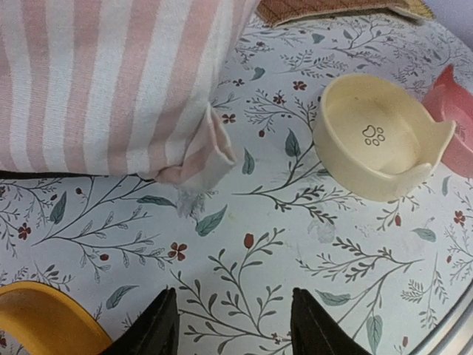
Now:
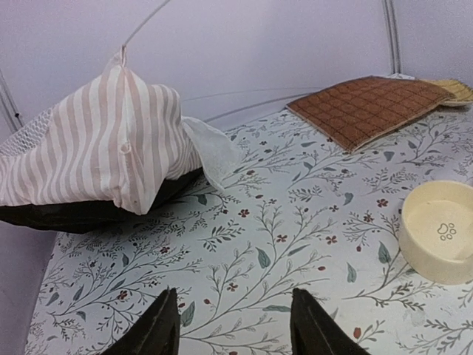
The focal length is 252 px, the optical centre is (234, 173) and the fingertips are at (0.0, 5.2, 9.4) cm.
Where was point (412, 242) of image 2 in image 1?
[330, 138]
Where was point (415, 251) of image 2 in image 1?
[332, 149]
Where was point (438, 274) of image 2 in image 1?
[357, 184]
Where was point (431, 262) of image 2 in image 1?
[350, 168]
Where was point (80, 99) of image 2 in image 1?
out of view
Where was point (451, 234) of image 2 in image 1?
[378, 140]
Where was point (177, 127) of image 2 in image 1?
out of view
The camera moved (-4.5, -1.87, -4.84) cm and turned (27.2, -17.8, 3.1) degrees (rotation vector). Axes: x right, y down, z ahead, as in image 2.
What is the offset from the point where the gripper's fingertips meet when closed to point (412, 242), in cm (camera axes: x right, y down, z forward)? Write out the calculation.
Same point in image 1: (330, 138)
Lens distortion: too large to triangulate
Depth ≈ 19.9 cm
Right of the camera ≈ 17.5 cm
Down from the camera ≈ 6.7 cm
From the fingertips = (right, down, depth) − fingertips = (17.5, 6.7, 19.9) − (0.0, 5.2, 9.4) = (17.5, 1.5, 10.5) cm
Is that point where the fingertips would close? no
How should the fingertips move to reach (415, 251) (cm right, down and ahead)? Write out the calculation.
Same point in image 1: (332, 149)
Lens distortion: too large to triangulate
Depth ≈ 19.6 cm
Right of the camera ≈ 17.8 cm
Down from the camera ≈ 7.6 cm
From the fingertips = (right, down, depth) − fingertips = (17.8, 7.6, 19.6) − (0.0, 5.2, 9.4) = (17.8, 2.4, 10.2) cm
Is that point where the fingertips would close? no
